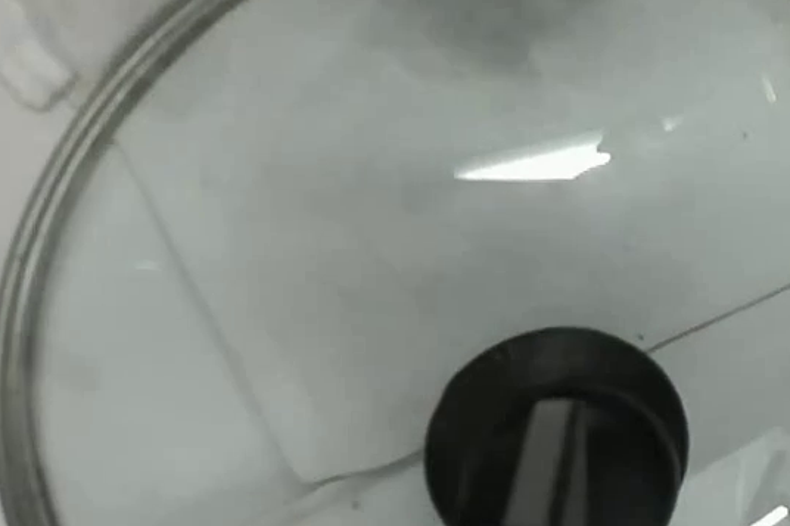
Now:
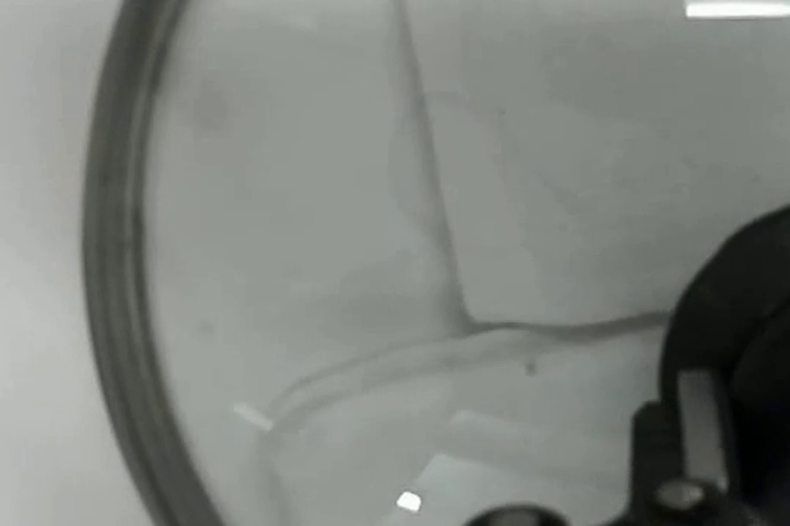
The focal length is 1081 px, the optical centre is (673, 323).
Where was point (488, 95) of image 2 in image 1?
[271, 324]
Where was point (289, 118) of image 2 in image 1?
[133, 378]
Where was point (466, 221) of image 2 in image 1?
[281, 415]
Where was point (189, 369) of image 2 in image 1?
out of view
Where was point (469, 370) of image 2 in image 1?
[314, 520]
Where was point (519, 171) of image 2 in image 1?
[308, 370]
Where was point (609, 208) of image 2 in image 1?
[381, 378]
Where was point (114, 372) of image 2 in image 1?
out of view
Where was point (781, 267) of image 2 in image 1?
[481, 397]
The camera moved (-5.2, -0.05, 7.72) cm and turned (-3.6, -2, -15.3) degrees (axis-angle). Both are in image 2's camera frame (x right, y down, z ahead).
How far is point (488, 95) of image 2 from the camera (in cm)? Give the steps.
Match in image 1: (271, 324)
Lens distortion: small
Without the rotation = (271, 324) rotated by (3.6, 2, 15.3) degrees = (334, 157)
Parallax in x = 334 - 488 = -154 px
Pixels from centre = 334 - 673 = -339 px
Depth = (focal length * move right - pixels from centre * move ahead) / parallax = (1081 * (-5.2) - (-339) * 7.72) / (-154) = (-5621.2 - (-2617.08)) / (-154) = -3004.12 / (-154) = 19.5 cm
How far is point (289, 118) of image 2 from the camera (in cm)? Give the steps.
Match in image 1: (133, 378)
Lens distortion: small
Without the rotation = (133, 378) rotated by (3.6, 2, 15.3) degrees = (191, 173)
Parallax in x = 191 - 289 = -98 px
Pixels from centre = 191 - 673 = -482 px
Depth = (focal length * move right - pixels from centre * move ahead) / parallax = (1081 * (-5.2) - (-482) * 7.72) / (-98) = (-5621.2 - (-3721.04)) / (-98) = -1900.16 / (-98) = 19.4 cm
